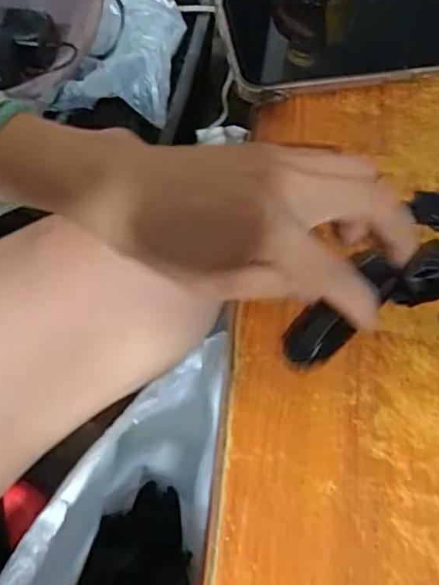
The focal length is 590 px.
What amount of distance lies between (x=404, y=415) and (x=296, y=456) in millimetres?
52

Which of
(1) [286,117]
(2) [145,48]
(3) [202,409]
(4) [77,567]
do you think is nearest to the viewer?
(1) [286,117]

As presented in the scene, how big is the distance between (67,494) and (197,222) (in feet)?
0.61

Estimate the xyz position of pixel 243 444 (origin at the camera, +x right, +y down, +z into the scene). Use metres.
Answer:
(0.009, 0.063, 0.255)

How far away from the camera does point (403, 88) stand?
33.8 centimetres

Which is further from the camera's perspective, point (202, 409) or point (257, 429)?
point (202, 409)

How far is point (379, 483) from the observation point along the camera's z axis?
0.26m

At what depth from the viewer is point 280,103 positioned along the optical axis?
32.3cm

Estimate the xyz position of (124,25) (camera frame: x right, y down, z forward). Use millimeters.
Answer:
(-122, -341, 718)

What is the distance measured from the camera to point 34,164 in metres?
0.26

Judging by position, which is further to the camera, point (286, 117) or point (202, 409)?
point (202, 409)

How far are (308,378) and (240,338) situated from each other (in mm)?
35

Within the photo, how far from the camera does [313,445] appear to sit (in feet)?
0.85

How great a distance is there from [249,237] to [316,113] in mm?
133

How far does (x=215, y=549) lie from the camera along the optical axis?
240 millimetres

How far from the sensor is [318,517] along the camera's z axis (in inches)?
9.76

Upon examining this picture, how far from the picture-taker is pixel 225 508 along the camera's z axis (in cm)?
24.6

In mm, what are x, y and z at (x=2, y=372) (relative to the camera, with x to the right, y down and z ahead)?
(-119, 43, 320)

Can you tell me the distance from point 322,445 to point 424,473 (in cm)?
4.3

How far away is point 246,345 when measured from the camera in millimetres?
272

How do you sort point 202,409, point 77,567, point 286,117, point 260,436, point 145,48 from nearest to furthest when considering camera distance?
point 260,436 < point 286,117 < point 77,567 < point 202,409 < point 145,48

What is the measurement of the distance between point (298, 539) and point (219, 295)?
0.331 feet
